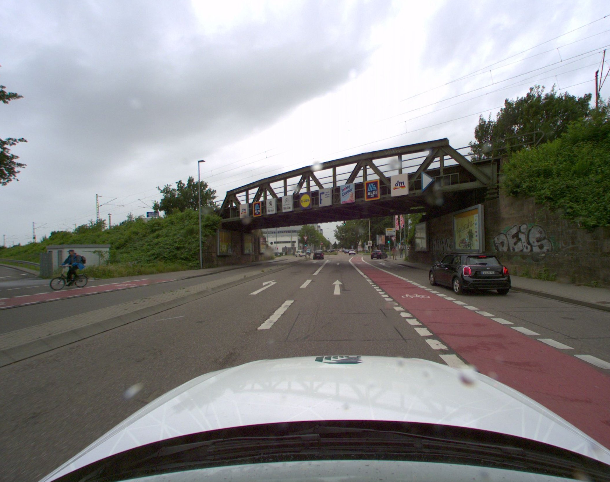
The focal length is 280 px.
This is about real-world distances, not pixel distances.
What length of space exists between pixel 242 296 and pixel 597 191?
13018 mm

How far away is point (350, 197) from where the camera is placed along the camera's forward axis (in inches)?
866

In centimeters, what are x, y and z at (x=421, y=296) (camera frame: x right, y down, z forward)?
(384, 179, 882)

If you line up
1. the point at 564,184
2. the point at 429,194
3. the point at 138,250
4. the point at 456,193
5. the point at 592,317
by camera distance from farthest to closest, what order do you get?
the point at 138,250 > the point at 456,193 > the point at 429,194 > the point at 564,184 > the point at 592,317

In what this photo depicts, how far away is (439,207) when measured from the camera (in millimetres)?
26324

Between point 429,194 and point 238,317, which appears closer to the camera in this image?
point 238,317

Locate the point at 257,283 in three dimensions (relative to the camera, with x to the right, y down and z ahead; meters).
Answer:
(-2.17, 1.99, 13.59)

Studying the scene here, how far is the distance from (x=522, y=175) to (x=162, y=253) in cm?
2794

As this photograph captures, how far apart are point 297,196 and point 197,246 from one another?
10769 millimetres

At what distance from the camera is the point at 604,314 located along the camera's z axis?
5764 mm

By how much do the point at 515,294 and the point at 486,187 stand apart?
9.58m

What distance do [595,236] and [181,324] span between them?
1273 centimetres

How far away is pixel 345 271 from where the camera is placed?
806 inches

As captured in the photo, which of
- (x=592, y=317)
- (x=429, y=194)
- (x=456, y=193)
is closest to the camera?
(x=592, y=317)

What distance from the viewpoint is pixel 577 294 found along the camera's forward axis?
24.8ft

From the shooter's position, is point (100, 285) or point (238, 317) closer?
point (238, 317)

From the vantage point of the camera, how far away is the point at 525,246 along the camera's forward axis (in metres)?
12.1

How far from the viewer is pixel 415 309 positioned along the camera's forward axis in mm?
6839

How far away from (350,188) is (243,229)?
21.6 metres

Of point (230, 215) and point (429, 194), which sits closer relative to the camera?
point (429, 194)

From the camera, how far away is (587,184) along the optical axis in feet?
33.0

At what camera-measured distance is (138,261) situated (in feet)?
86.8

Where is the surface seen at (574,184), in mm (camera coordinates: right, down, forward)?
(10858, -2256, 10334)
